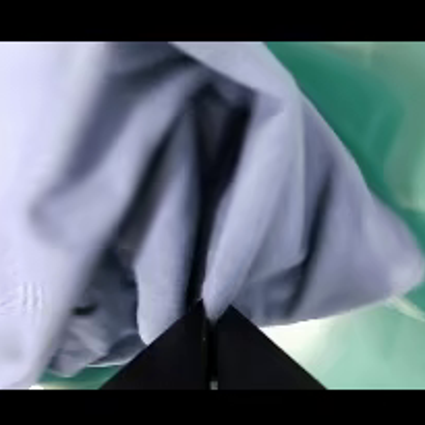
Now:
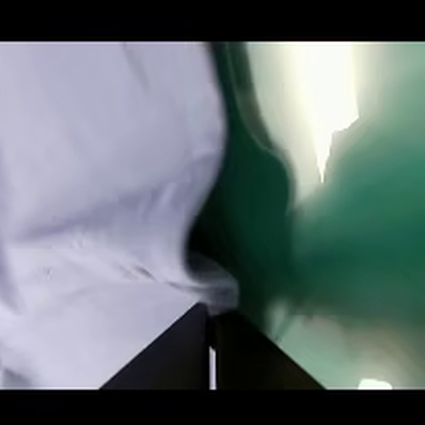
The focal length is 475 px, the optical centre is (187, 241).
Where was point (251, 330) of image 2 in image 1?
on the gripper
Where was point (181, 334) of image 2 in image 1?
on the gripper
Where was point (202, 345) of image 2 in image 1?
on the gripper
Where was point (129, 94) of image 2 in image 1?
out of view
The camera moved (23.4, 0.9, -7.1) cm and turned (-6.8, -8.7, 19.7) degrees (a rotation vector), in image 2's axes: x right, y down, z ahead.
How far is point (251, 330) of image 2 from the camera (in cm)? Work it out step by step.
Match in image 1: it moves with the camera, so can't triangulate
Estimated depth ≈ 13.4 cm
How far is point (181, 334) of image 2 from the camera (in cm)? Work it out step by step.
Match in image 1: it moves with the camera, so can't triangulate
Estimated depth ≈ 13.3 cm
